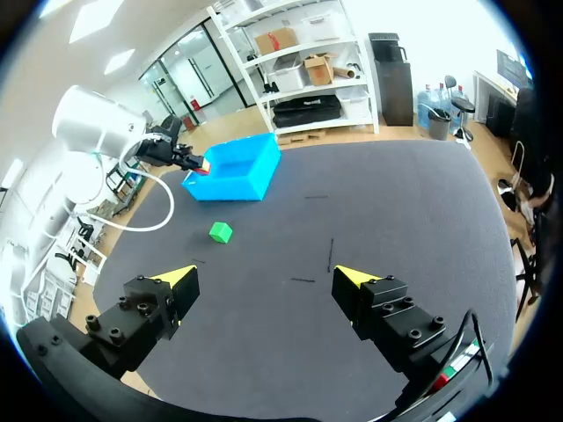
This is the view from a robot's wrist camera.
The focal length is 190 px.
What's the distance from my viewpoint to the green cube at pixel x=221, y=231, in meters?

Its depth is about 0.352 meters.

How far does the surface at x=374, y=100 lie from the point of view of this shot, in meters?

Maybe 1.308 meters.

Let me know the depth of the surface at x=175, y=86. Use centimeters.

About 339.9 centimeters from the camera.

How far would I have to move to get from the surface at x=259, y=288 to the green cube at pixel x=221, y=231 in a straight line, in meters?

Around 0.138 meters.

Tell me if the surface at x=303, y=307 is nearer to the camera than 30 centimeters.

yes

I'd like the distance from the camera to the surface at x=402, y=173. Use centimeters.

About 30.5 centimeters from the camera.

